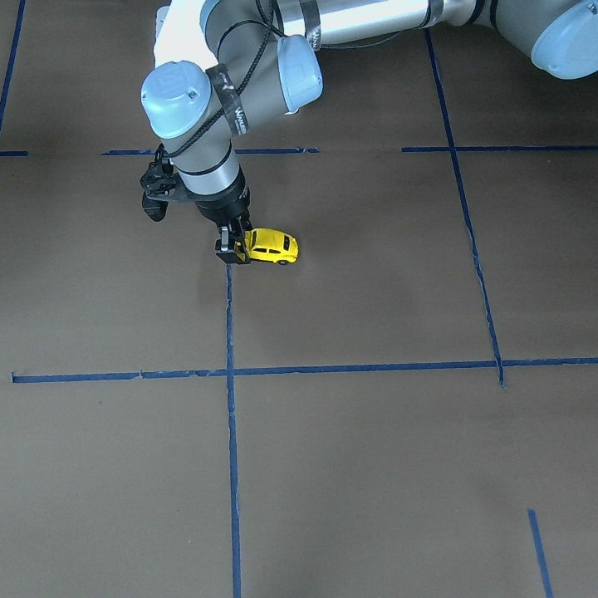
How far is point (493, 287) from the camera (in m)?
0.913
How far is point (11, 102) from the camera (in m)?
1.016
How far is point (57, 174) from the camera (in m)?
0.963
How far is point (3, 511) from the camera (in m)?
0.747
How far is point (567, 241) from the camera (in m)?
0.954
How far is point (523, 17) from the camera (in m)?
0.705
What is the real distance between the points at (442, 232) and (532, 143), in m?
0.264
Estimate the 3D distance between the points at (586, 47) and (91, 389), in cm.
77.4
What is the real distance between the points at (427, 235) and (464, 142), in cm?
21.1
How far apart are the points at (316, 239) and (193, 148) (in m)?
0.335
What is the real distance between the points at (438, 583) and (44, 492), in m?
0.524
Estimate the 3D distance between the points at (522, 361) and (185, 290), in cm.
52.0
